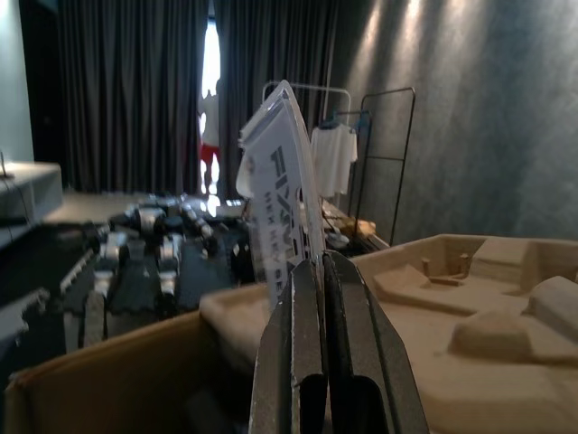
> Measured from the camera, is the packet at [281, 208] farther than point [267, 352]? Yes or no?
yes
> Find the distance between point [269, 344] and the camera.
7.6 cm
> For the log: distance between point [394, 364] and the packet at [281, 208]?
8.1 cm
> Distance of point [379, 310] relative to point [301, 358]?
2.1 cm
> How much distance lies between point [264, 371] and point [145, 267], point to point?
127.1 cm
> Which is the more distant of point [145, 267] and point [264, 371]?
point [145, 267]
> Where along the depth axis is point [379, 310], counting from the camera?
7.9 cm
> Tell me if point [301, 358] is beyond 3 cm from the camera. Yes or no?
yes
